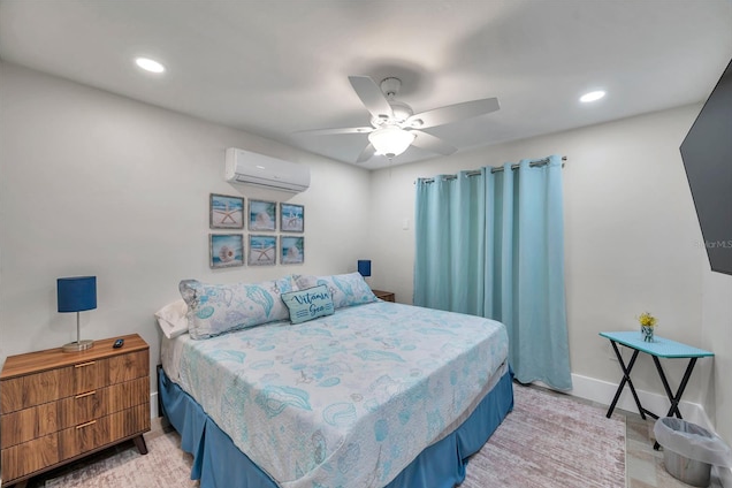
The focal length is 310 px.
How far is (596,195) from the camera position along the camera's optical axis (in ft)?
9.12

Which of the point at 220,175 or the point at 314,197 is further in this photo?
the point at 314,197

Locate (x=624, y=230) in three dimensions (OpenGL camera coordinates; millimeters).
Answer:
(2213, 114, -2648)

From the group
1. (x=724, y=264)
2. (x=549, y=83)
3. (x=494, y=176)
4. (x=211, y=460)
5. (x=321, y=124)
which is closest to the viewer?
(x=724, y=264)

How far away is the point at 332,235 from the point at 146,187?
6.64ft

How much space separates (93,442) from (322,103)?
8.82 feet

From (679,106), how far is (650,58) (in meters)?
0.98

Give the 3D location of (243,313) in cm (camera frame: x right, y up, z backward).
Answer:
(-94, -53, -238)

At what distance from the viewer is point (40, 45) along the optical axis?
173cm

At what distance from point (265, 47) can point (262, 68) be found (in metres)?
0.22

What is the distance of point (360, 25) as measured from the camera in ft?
5.08

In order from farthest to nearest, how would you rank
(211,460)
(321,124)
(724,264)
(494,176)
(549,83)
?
(494,176) → (321,124) → (549,83) → (211,460) → (724,264)

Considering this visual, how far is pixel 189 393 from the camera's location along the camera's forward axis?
2014 mm

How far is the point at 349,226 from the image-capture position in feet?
13.7

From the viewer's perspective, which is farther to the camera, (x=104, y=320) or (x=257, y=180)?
(x=257, y=180)

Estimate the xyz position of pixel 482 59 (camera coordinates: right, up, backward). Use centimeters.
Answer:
(69, 109, -182)

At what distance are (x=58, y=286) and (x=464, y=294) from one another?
342 cm

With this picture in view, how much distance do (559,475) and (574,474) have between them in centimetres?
10

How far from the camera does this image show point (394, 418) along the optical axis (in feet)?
4.44

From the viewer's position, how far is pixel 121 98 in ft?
7.62

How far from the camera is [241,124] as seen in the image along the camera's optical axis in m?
2.86

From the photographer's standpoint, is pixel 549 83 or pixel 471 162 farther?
pixel 471 162

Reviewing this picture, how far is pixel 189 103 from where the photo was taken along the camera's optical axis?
2.42 m
